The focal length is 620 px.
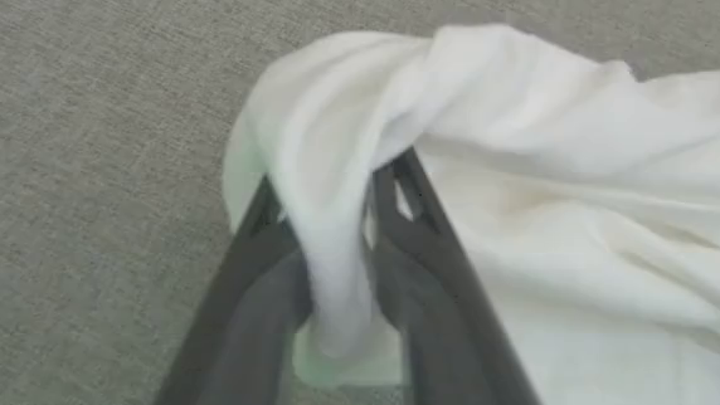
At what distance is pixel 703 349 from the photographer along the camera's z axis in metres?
0.179

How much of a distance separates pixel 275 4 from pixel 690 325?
151mm

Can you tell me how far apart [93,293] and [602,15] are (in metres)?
0.190

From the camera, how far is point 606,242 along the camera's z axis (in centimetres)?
16.2

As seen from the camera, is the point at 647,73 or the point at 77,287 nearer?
the point at 77,287

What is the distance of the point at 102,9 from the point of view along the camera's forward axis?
182 mm

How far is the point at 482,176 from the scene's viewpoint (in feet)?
0.485

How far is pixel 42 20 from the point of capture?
0.177 m

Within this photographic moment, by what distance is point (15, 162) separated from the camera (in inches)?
6.28

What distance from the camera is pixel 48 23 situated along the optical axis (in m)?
0.177

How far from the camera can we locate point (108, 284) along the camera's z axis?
154mm

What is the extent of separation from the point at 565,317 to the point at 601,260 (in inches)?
0.76

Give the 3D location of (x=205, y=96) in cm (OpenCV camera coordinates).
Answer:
(-4.6, -3.1, 17.6)

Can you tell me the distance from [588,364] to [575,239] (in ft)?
0.115

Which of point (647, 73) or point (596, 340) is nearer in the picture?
point (596, 340)

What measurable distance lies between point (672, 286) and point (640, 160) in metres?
0.037

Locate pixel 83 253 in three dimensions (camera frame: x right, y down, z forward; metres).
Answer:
(-0.070, 0.013, 0.155)

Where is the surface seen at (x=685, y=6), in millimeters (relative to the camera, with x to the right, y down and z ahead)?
(124, -74, 232)

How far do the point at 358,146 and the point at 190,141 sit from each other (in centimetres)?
8.8

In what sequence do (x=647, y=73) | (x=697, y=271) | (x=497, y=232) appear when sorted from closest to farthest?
(x=497, y=232) < (x=697, y=271) < (x=647, y=73)

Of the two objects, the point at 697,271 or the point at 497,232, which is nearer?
the point at 497,232

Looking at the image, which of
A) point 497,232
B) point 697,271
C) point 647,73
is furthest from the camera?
point 647,73

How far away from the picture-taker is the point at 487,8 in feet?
0.691
